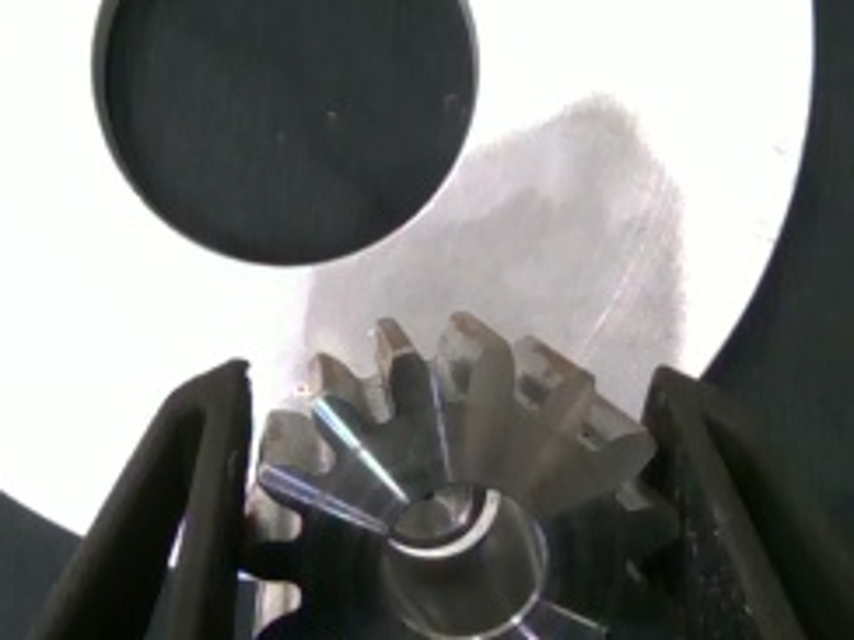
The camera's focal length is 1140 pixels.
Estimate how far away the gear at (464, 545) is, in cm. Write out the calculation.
Physical size ≈ 3.6 cm
Edges: (265, 441), (599, 616)
Apparent size = √((599 - 265)² + (616 - 441)²) = 377 px
Depth = focal length × physical size / apparent size = 1140 × 3.6 / 377 = 10.9 cm
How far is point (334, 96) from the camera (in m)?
0.153
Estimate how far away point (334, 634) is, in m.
0.111
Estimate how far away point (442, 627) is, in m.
0.110
